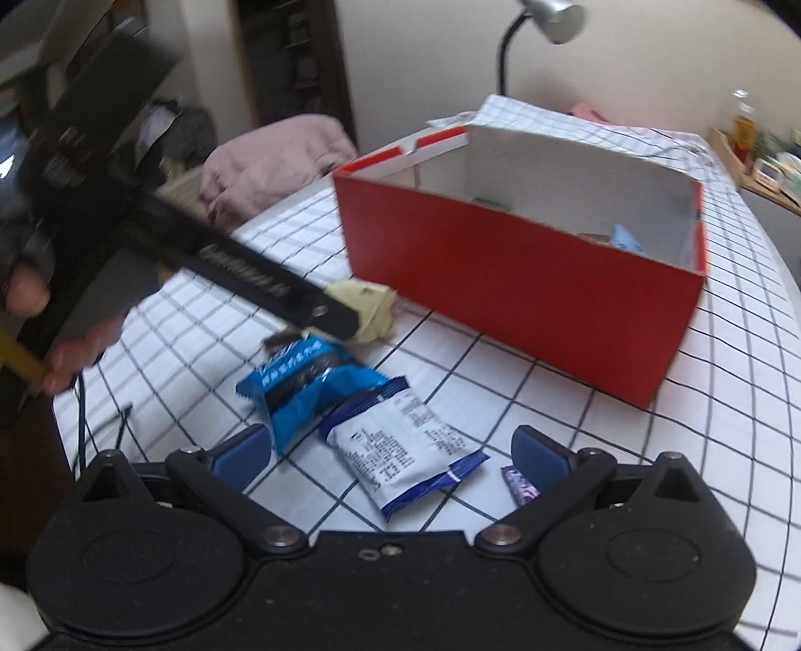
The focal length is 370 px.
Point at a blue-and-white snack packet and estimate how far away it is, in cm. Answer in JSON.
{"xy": [401, 453], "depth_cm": 19.5}
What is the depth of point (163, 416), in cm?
25.4
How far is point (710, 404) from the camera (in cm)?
19.9
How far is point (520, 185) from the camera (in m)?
0.39
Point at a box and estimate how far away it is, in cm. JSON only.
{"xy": [471, 222], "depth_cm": 21.7}
